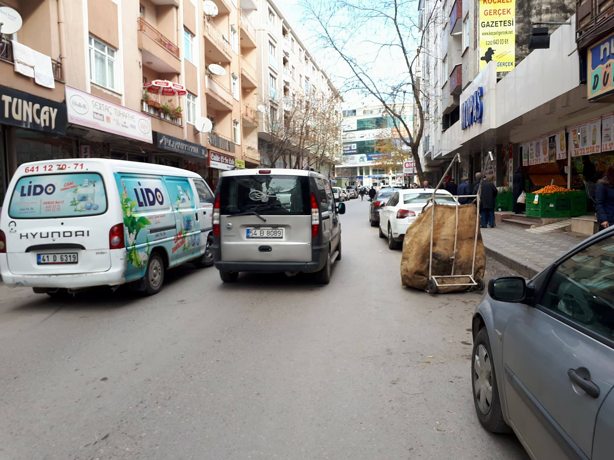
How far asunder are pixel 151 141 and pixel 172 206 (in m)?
9.53

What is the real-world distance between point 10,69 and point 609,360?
12727 mm

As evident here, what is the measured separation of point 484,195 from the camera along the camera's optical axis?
50.7ft

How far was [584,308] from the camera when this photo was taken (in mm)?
2133

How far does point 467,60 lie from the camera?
22.3m

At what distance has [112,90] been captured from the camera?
1606 cm

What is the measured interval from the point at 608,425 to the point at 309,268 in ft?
19.5

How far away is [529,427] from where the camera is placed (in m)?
2.31

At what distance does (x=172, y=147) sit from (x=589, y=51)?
558 inches

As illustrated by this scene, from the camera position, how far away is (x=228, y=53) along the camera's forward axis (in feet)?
95.3

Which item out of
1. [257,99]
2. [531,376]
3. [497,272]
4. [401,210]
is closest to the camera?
[531,376]

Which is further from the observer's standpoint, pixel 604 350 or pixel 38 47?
pixel 38 47

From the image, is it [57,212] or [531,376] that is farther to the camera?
[57,212]

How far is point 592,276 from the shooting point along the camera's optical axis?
2.23 m

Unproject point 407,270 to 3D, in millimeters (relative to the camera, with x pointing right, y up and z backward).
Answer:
(1548, -623, -7480)

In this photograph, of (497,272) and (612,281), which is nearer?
(612,281)

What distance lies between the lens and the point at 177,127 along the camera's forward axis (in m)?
20.7

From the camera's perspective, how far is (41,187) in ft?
21.5

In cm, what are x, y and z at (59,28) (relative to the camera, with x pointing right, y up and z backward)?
(-671, 546, -1316)

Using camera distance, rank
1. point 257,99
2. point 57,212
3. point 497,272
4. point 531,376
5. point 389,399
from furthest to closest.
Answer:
point 257,99 → point 497,272 → point 57,212 → point 389,399 → point 531,376

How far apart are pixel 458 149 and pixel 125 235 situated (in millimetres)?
20745

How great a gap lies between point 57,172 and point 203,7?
69.4 ft

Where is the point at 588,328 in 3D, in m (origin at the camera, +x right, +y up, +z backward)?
(1.17, -0.41, -2.02)
